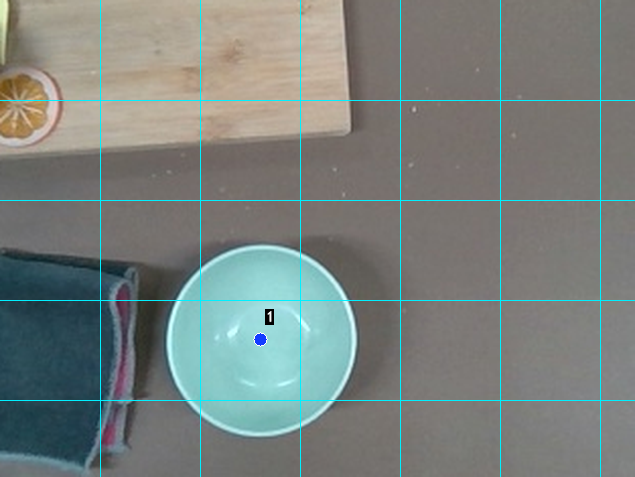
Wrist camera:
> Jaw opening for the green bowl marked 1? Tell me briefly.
To grasp the green bowl marked 1, the gripper must open about 12.0 cm.
